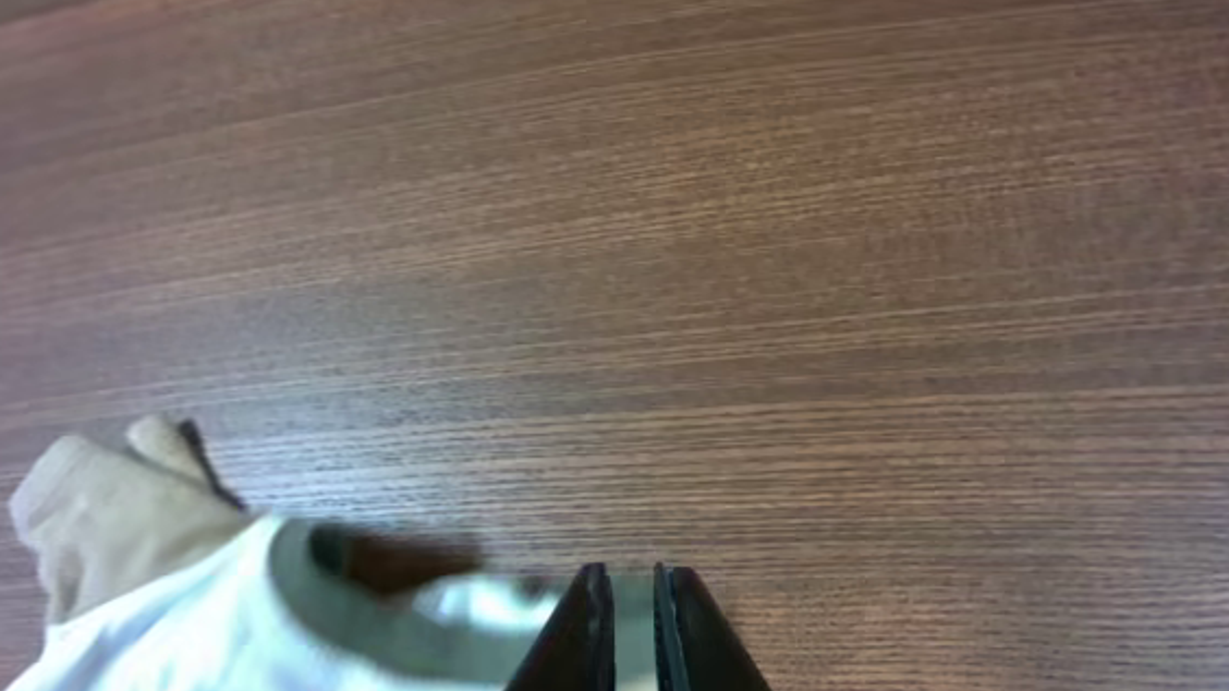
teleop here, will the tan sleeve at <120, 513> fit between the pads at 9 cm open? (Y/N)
Y.

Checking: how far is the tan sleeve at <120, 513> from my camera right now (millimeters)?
234 mm.

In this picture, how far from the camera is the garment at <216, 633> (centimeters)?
20.2 cm.

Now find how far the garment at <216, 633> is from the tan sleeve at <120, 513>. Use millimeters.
66 mm.

